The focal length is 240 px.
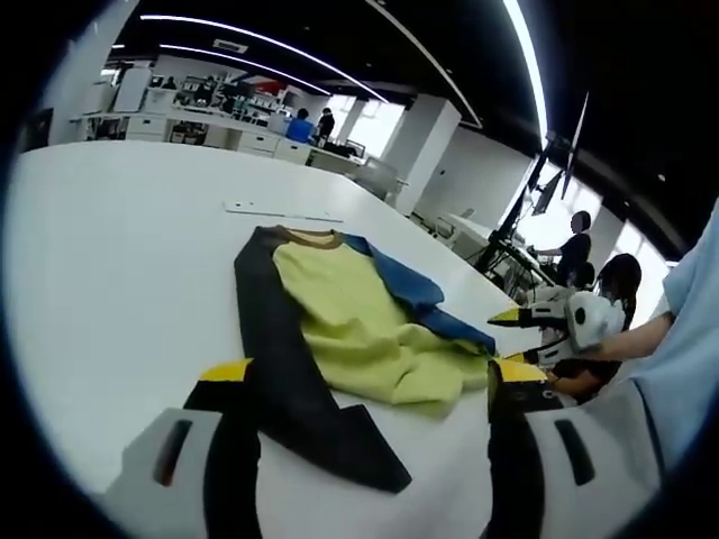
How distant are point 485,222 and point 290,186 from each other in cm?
467.0

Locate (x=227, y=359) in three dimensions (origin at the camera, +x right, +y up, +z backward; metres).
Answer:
(-0.122, -0.082, -0.164)

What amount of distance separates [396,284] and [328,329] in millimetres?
187

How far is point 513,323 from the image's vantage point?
0.957 ft

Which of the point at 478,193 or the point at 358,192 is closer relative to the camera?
the point at 358,192

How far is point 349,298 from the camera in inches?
12.39

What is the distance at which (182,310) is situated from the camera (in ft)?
0.568

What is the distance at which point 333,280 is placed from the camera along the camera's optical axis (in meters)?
0.333

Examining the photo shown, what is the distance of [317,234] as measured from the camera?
0.447m

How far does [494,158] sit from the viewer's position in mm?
4212

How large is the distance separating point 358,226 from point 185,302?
0.474 m

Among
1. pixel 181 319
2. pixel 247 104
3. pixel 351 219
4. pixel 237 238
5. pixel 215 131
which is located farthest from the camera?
pixel 247 104

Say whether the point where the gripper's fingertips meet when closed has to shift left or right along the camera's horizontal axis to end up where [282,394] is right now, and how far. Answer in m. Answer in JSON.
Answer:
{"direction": "left", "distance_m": 0.062}

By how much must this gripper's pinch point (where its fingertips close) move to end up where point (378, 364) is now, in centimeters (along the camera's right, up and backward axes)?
(1.0, -5.0, -9.7)

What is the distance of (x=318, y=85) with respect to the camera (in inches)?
215.62

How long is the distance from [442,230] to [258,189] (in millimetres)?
2825

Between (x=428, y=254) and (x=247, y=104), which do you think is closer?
(x=428, y=254)

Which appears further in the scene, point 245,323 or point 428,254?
point 428,254

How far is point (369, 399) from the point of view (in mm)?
197

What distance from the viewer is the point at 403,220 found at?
3.011 ft

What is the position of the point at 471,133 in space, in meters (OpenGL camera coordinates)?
(2.260, 2.936, -4.409)

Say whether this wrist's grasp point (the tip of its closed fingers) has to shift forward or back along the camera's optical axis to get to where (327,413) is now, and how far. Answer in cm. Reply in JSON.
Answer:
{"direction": "forward", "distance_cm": 2.7}

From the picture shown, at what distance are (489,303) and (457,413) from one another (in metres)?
0.407

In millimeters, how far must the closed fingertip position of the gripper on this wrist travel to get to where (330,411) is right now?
76

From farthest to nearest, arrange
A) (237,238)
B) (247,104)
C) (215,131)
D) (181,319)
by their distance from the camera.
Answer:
(247,104), (215,131), (237,238), (181,319)

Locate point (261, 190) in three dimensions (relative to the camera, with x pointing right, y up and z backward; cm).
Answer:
(-27.1, 18.1, -52.3)

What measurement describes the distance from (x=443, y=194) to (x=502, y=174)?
1437 mm
